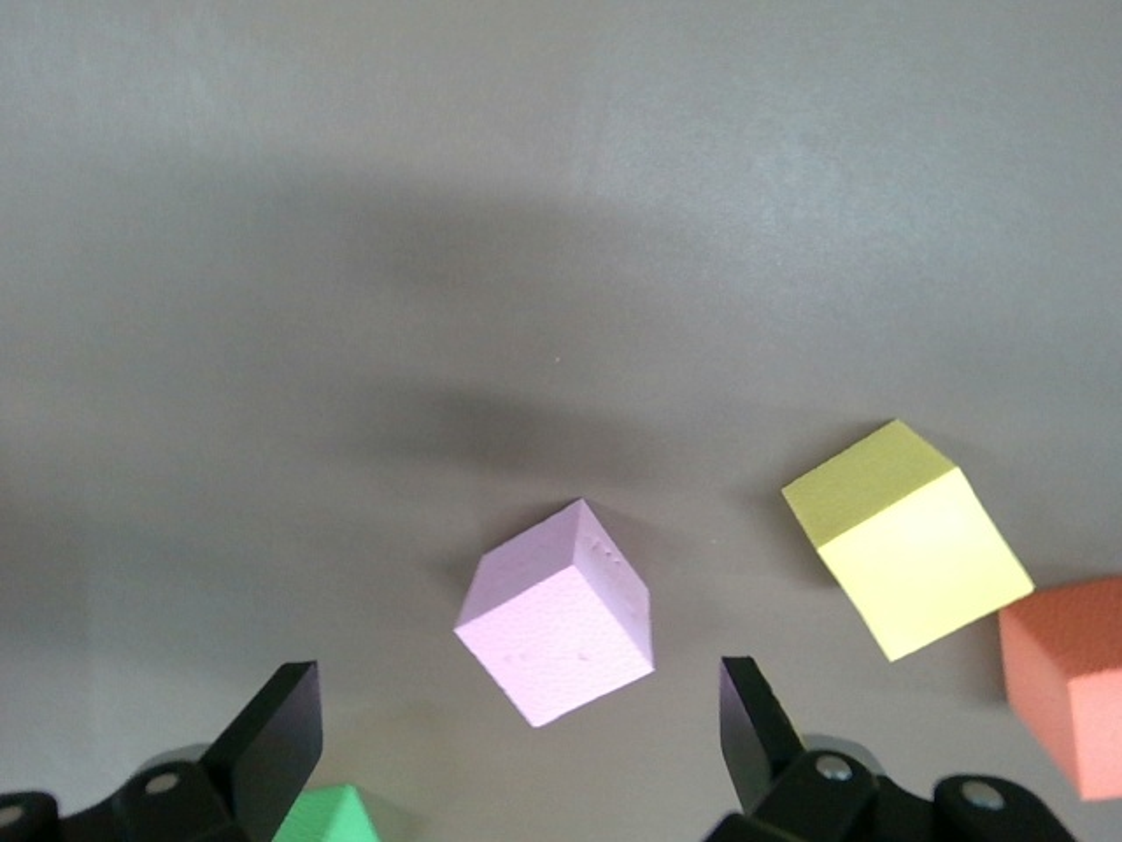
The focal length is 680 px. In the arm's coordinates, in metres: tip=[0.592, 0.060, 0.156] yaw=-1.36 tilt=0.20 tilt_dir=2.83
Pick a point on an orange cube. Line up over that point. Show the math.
Orange cube: at (1070, 676)
Going straight down, the gripper lands at: (572, 454)
Offset right in the image ≈ 0.204 m
Offset up in the image ≈ -0.073 m
Image right, in the arm's axes = (cos(yaw), sin(yaw)) = (cos(-1.36), sin(-1.36)) = (0.209, -0.978)
Image up, in the arm's axes = (-sin(yaw), cos(yaw)) = (0.978, 0.209)
Move = offset right × image right + offset up × image up = 0.204 × (0.209, -0.978) + (-0.073) × (0.978, 0.209) = (-0.029, -0.215) m
Target = tip + move = (0.592, 0.060) + (-0.029, -0.215) = (0.563, -0.155) m
Distance to move = √((-0.029)² + (-0.215)²) = 0.217 m
Lined up already (within 0.02 m)? 0.217 ≥ 0.02, so no
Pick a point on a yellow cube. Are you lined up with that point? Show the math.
Yellow cube: at (910, 537)
Going straight down, the gripper lands at: (572, 454)
Offset right in the image ≈ 0.133 m
Offset up in the image ≈ -0.012 m
Image right, in the arm's axes = (cos(yaw), sin(yaw)) = (cos(-1.36), sin(-1.36)) = (0.209, -0.978)
Image up, in the arm's axes = (-sin(yaw), cos(yaw)) = (0.978, 0.209)
Move = offset right × image right + offset up × image up = 0.133 × (0.209, -0.978) + (-0.012) × (0.978, 0.209) = (0.016, -0.133) m
Target = tip + move = (0.592, 0.060) + (0.016, -0.133) = (0.608, -0.073) m
Distance to move = √(0.016² + (-0.133)²) = 0.134 m
Lined up (within 0.02 m)? 0.134 ≥ 0.02, so no
